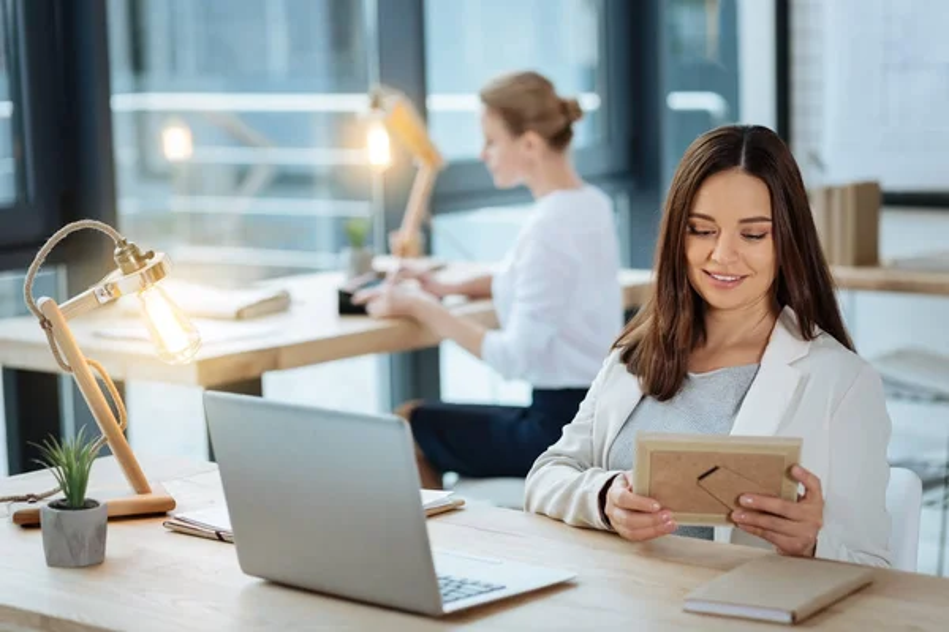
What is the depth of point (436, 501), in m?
2.414
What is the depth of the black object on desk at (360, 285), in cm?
422.7
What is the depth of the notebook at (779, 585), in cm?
193.6
